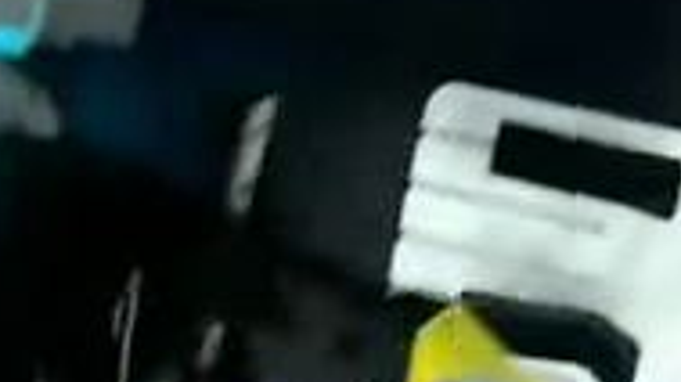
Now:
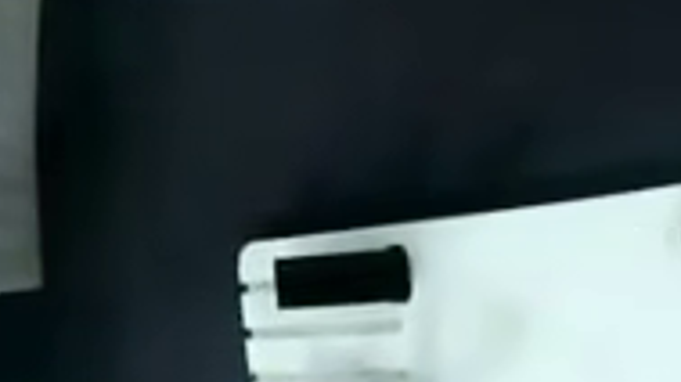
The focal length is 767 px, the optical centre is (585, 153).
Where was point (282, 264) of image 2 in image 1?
[509, 127]
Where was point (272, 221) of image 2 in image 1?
[478, 69]
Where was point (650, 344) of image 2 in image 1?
out of view
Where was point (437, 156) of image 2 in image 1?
out of view
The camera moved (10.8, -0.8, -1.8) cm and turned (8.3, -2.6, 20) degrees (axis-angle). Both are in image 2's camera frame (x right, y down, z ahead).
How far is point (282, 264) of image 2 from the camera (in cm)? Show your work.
In image 1: (509, 127)
Lens distortion: too large to triangulate
Depth ≈ 27.9 cm
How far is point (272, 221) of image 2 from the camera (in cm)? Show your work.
In image 1: (478, 69)
Lens distortion: too large to triangulate
Depth ≈ 31.6 cm
